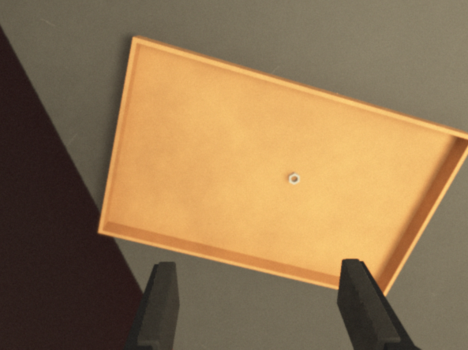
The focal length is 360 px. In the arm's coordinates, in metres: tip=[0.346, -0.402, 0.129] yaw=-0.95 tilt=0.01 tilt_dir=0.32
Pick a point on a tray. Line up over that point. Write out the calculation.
Tray: pixel (241, 155)
Spot straight below the gripper: (242, 139)
Error right in the picture: about -0.001 m
Error up in the picture: about -0.017 m
Picture right, in the arm's axes = (cos(yaw), sin(yaw)) = (cos(-0.95), sin(-0.95)) = (0.582, -0.813)
Picture up, in the arm's axes = (-sin(yaw), cos(yaw)) = (0.813, 0.582)
Move = error right * picture right + error up * picture up = -0.001 * (0.582, -0.813) + (-0.017) * (0.813, 0.582) = (-0.014, -0.009) m
Target = tip + move = (0.346, -0.402) + (-0.014, -0.009) = (0.332, -0.411) m
Distance to move = sqrt((-0.014)^2 + (-0.009)^2) = 0.017 m
Lined up before moving (within 0.02 m)? 0.017 < 0.02, so yes
